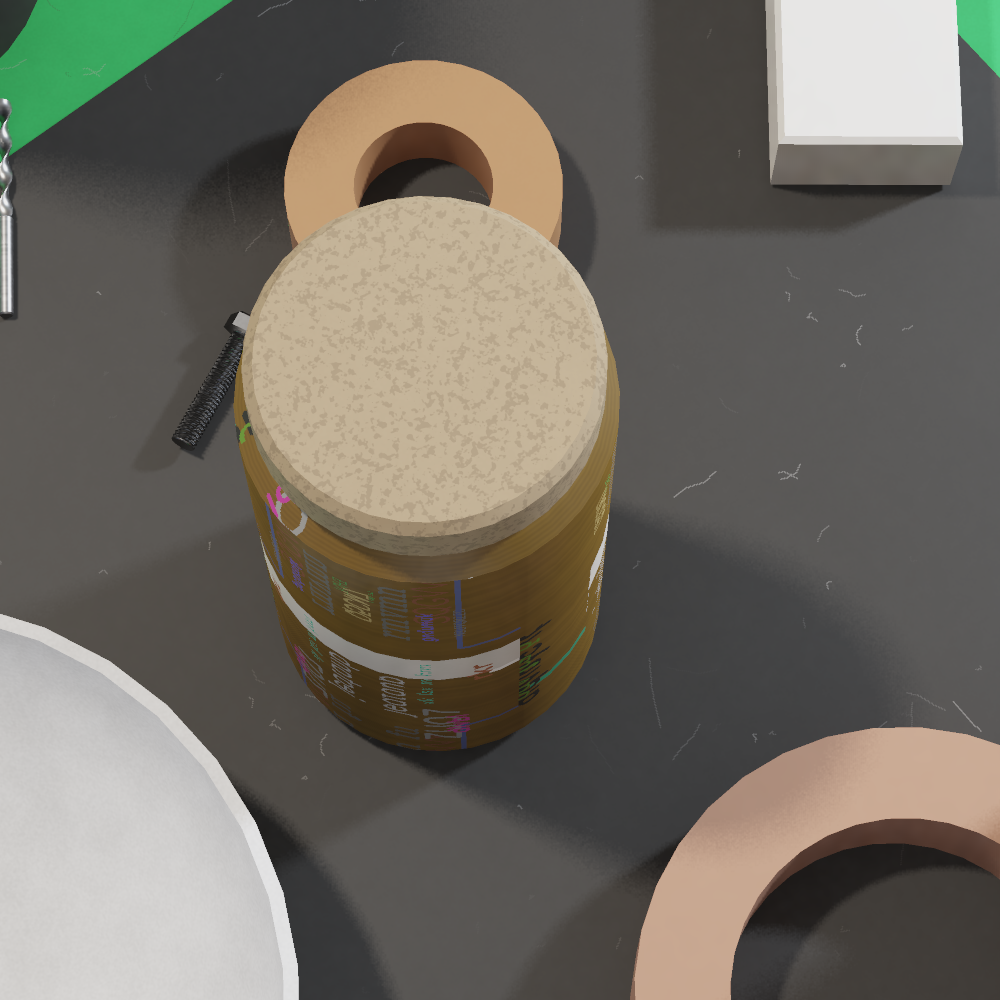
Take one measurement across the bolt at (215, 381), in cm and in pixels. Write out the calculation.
Actual size ≈ 3.5 cm
Edges: (184, 448), (247, 313)
Size in pixels = √((247 − 184)² + (448 − 313)²) = 149 px
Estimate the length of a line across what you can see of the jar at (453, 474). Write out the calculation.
Actual size ≈ 6.9 cm
Edges: (243, 465), (612, 481)
Size in pixels = √((612 − 243)² + (481 − 465)²) = 369 px
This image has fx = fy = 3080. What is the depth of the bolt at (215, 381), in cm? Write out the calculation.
Distance from the camera = focal length × actual size ÷ size in pixels = 3080 × 3.5 ÷ 149 = 72.3 cm
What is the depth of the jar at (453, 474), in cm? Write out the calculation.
Distance from the camera = focal length × actual size ÷ size in pixels = 3080 × 6.9 ÷ 369 = 57.6 cm
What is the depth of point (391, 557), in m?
0.558
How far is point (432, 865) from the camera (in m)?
0.673
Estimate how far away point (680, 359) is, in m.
0.711
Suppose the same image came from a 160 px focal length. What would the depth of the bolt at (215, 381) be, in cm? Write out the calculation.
Distance from the camera = focal length × actual size ÷ size in pixels = 160 × 3.5 ÷ 149 = 3.8 cm
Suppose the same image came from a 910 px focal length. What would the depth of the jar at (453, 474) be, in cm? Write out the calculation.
Distance from the camera = focal length × actual size ÷ size in pixels = 910 × 6.9 ÷ 369 = 17.0 cm
